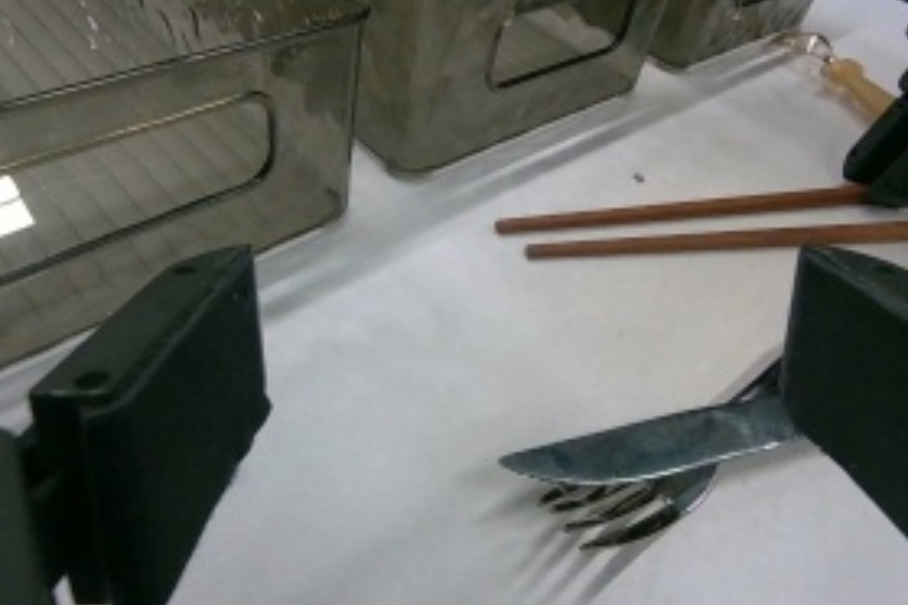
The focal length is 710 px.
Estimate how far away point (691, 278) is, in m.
0.254
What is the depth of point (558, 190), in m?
0.281
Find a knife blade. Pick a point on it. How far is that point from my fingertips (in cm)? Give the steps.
Where the fingertips would meet: at (528, 281), depth ≈ 11.4 cm
Knife blade: at (681, 440), depth ≈ 19.0 cm
Forward = object depth − fingertip depth = 19.0 − 11.4 = 7.6 cm
Right of the fingertips ≈ 4.8 cm
Down from the fingertips ≈ 4.8 cm
Straight-line distance = √(forward² + right² + down²) = √(7.6² + 4.8² + 4.8²) = 10.2 cm
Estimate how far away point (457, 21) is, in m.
0.231
